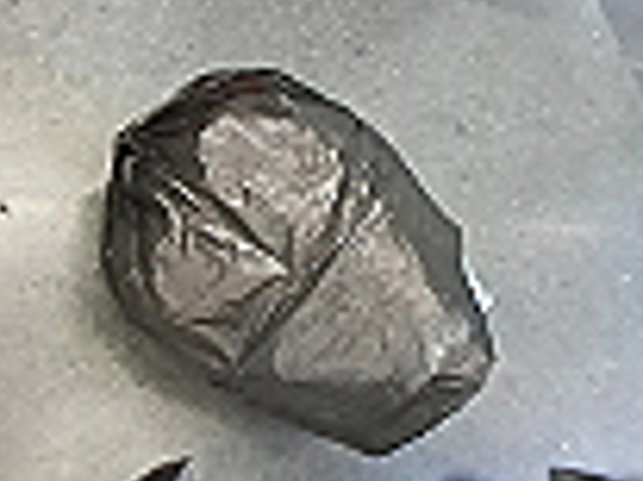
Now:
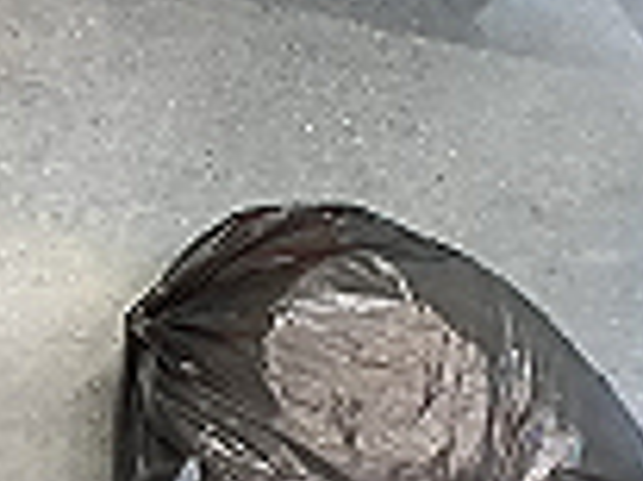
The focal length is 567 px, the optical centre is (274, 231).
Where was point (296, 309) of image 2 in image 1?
[225, 120]
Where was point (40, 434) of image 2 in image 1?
[52, 221]
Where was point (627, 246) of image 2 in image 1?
[537, 169]
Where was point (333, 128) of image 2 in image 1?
[296, 39]
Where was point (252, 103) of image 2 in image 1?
[230, 10]
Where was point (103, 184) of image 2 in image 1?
[106, 57]
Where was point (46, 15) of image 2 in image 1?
out of view
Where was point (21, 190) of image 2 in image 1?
[44, 53]
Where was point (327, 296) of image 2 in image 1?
[246, 115]
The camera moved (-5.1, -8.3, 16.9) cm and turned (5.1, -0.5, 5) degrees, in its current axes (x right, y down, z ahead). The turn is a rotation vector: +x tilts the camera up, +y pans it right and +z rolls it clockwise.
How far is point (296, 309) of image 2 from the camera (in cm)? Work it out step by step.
Match in image 1: (225, 120)
Lens distortion: small
With the camera's turn undone = (225, 120) rotated by (-5.1, 0.5, -5) degrees = (223, 176)
Shift in y = 176 - 309 = -133 px
Pixels from centre = 176 - 231 = -55 px
Depth = (focal length * move down - pixels from centre * move ahead) / shift = (567 * (-8.3) - (-55) * 16.9) / (-133) = (-4706.1 - (-929.5)) / (-133) = -3776.6 / (-133) = 28.4 cm
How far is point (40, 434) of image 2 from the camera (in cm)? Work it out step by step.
Match in image 1: (52, 221)
Lens distortion: small
With the camera's turn undone = (52, 221) rotated by (-5.1, 0.5, -5) degrees = (59, 291)
Shift in y = 291 - 434 = -143 px
Pixels from centre = 291 - 231 = 60 px
Depth = (focal length * move down - pixels from centre * move ahead) / shift = (567 * (-8.3) - 60 * 16.9) / (-143) = (-4706.1 - 1014) / (-143) = -5720.1 / (-143) = 40.0 cm
